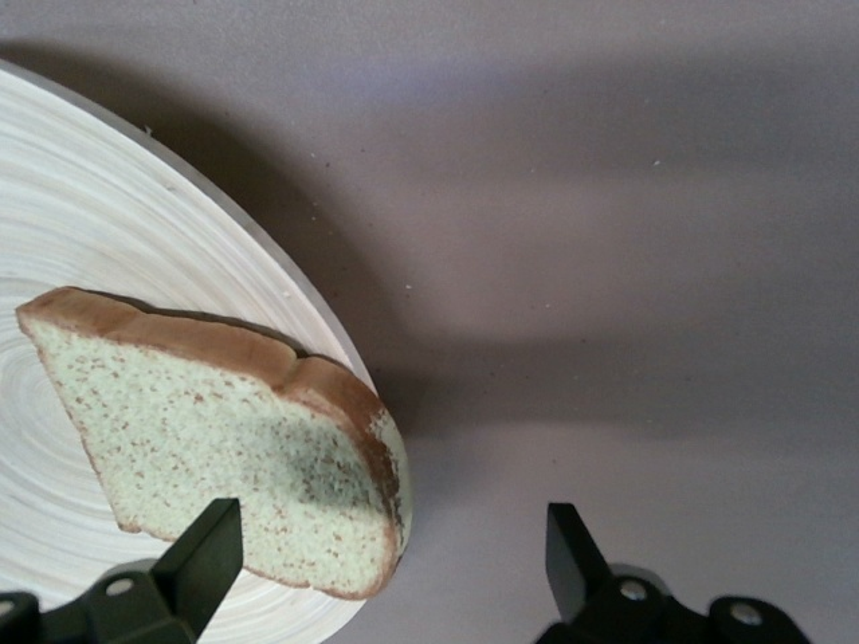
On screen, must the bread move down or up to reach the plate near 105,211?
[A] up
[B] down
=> A
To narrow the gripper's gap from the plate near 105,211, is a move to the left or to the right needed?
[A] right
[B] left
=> B
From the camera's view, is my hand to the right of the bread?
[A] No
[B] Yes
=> B
